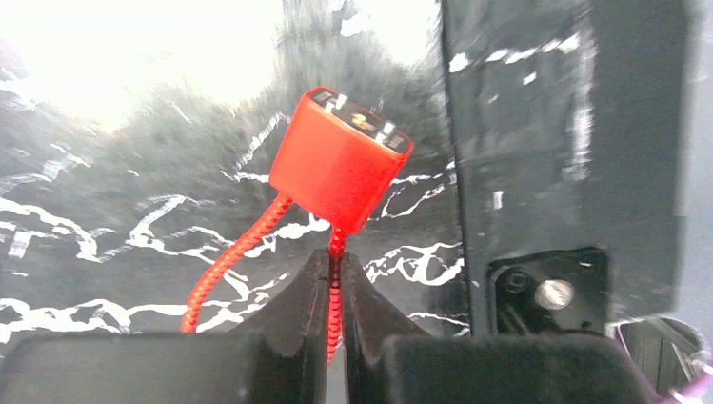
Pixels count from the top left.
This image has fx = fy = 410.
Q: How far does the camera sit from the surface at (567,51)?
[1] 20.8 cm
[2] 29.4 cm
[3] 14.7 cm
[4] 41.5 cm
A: [1] 20.8 cm
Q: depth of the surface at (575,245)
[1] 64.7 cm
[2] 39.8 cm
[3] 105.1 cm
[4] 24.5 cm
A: [4] 24.5 cm
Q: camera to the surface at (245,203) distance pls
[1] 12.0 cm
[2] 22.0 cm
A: [2] 22.0 cm
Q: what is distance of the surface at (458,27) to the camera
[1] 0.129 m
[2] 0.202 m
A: [2] 0.202 m
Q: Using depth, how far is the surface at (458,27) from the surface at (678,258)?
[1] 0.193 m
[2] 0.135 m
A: [1] 0.193 m
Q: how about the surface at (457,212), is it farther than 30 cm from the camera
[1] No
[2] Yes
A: [1] No
